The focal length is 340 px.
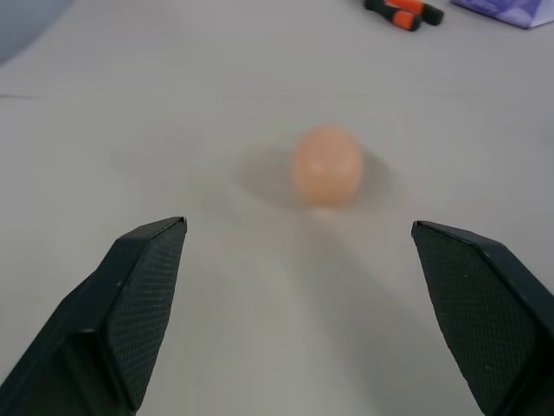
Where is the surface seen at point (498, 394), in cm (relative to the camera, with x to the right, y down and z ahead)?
(4.2, 3.6, 6.5)

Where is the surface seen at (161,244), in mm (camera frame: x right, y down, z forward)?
(-27, 8, 81)

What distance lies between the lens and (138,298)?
6.7 cm

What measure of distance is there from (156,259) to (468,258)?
69mm

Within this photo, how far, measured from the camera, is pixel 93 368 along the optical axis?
5.8cm

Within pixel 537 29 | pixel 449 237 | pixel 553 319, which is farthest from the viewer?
pixel 537 29

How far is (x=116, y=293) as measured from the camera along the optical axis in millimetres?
60

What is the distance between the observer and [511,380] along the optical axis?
0.06 m

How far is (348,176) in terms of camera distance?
0.607 feet

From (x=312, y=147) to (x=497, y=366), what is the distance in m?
0.14

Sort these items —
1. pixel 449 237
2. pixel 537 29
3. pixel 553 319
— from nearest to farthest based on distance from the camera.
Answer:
pixel 553 319
pixel 449 237
pixel 537 29

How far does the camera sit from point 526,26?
1.327ft

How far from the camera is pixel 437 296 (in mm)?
88

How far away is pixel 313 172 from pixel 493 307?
12.7 centimetres

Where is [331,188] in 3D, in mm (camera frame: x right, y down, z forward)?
(29, -11, 185)

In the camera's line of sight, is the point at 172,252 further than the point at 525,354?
Yes

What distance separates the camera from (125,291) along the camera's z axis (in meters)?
0.06

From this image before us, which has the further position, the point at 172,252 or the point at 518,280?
the point at 172,252

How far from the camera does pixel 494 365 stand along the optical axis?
6.6 centimetres

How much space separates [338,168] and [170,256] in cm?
11.9
